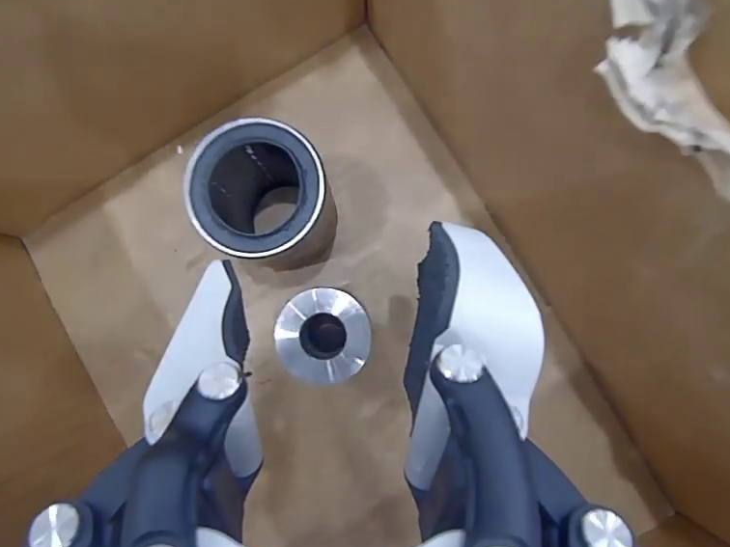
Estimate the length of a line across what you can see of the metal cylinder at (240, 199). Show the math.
True span ≈ 5.1 cm
Edge pixels: (187, 213), (326, 178)
Apparent span = sqrt((326 - 187)^2 + (213 - 178)^2) = 143 px
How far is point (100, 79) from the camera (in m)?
0.174
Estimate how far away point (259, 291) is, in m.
0.230
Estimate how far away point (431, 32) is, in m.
0.176
